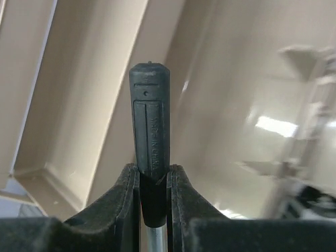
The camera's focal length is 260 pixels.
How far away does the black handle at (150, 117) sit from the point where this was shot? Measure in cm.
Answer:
10.7 centimeters
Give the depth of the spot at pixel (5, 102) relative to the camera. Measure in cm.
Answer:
28.2 centimeters
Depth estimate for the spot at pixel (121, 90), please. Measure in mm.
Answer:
240 millimeters
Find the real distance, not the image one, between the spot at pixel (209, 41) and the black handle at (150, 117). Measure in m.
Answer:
0.308 meters
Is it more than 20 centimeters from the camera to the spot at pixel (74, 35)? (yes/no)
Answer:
Yes
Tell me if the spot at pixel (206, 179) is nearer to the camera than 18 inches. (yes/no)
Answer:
Yes
